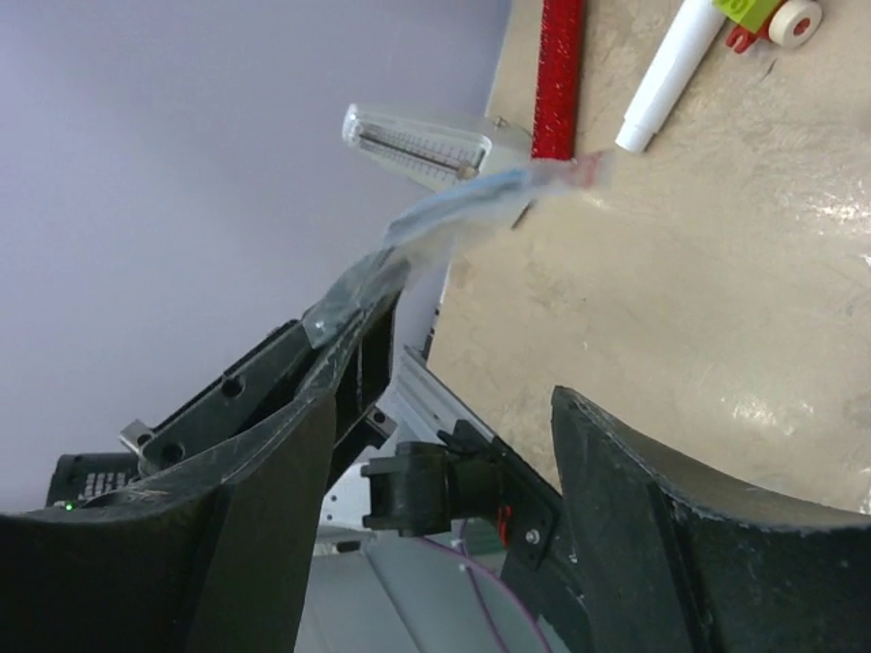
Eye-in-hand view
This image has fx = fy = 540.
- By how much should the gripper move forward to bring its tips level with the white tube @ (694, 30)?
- 0.334 metres
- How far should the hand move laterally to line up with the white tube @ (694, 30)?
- right by 0.181 metres
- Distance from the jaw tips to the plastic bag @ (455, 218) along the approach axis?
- 0.076 metres
